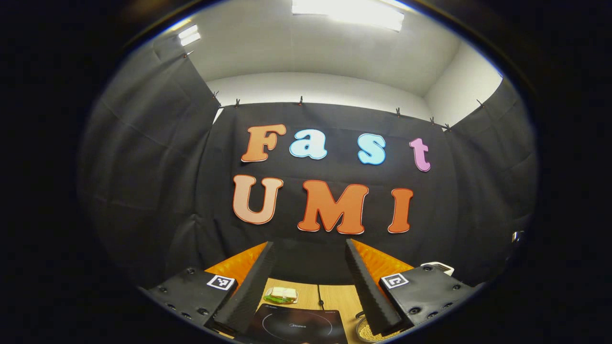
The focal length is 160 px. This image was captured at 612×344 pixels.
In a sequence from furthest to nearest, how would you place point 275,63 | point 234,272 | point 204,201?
point 275,63 → point 204,201 → point 234,272

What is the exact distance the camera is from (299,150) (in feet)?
2.981

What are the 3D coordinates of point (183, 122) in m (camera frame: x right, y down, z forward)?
(-0.784, -0.372, 0.673)

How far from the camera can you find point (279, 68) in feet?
6.154

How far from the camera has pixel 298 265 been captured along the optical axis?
68.0cm

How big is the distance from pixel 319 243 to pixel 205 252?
0.712m

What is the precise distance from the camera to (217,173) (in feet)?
2.867

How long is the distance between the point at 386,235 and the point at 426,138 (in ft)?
2.842

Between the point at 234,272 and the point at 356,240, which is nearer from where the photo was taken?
the point at 234,272

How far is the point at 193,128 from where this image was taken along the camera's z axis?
78.6 cm

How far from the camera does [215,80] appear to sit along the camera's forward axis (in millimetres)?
1973

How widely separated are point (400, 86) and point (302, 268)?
307.8 centimetres

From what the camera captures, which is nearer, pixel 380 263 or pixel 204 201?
pixel 380 263

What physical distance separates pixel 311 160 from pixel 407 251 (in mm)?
865

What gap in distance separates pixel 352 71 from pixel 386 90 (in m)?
0.635

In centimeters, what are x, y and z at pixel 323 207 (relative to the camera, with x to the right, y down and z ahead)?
(9.1, 19.7, 75.7)

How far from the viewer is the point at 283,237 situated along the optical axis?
73.2 centimetres

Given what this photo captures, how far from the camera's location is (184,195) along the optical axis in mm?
678

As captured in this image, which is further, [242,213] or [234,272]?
[242,213]

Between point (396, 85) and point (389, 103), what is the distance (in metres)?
0.676

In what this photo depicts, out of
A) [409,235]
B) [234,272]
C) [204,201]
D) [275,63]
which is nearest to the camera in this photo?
[234,272]

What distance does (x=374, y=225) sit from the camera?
2.310 ft

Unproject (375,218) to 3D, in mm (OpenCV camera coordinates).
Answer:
(366, 270, 714)
